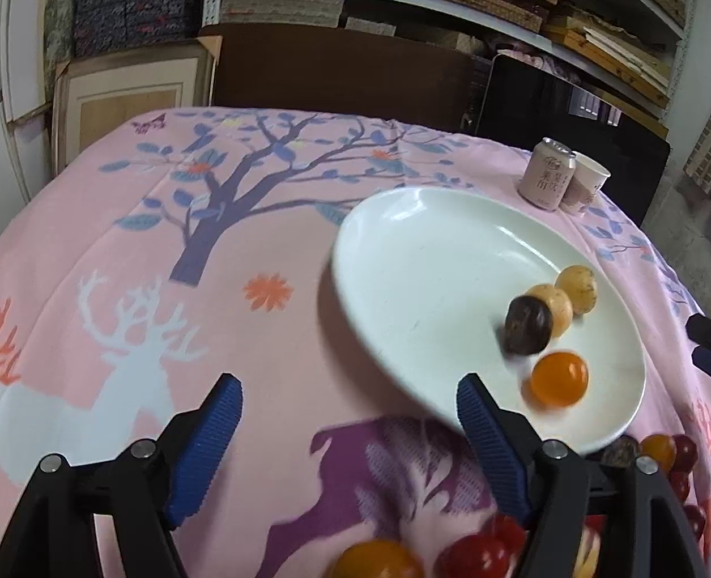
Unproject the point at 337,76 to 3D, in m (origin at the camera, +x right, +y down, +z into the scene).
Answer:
(-0.054, -0.666, 0.951)

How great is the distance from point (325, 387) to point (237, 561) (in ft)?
0.346

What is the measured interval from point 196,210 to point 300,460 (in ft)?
0.763

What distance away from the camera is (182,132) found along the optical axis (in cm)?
40.7

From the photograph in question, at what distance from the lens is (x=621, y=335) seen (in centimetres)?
22.9

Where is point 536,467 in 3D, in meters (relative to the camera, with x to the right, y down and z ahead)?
(0.044, 0.043, 0.068)

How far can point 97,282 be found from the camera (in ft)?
0.653

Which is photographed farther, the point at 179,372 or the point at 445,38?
the point at 445,38

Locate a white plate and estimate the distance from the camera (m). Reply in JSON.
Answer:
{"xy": [411, 258], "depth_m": 0.270}

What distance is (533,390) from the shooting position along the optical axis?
0.619 ft

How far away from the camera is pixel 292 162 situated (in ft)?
1.239

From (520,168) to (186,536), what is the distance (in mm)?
632

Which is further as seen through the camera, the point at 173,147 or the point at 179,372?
the point at 173,147

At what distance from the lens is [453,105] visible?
1032 millimetres

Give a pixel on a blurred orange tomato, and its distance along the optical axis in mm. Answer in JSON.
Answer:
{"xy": [561, 378], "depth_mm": 176}

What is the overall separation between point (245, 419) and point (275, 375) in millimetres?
32

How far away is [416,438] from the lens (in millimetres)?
173

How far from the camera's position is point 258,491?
0.139 metres

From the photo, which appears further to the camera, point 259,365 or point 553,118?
point 553,118

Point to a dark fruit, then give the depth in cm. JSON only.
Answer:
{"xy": [527, 326], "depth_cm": 20.8}
